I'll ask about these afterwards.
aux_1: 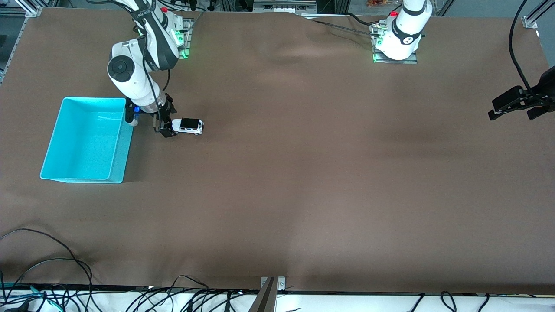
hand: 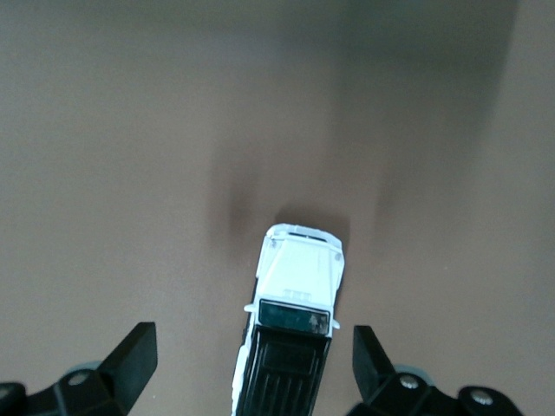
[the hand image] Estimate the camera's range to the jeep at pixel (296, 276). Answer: 19.7 centimetres
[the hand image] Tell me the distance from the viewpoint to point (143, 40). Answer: 20.3 centimetres
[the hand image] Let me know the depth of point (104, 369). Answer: 11.3 centimetres
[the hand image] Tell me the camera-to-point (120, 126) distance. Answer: 21.1 centimetres
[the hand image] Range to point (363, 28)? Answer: 20.3 centimetres
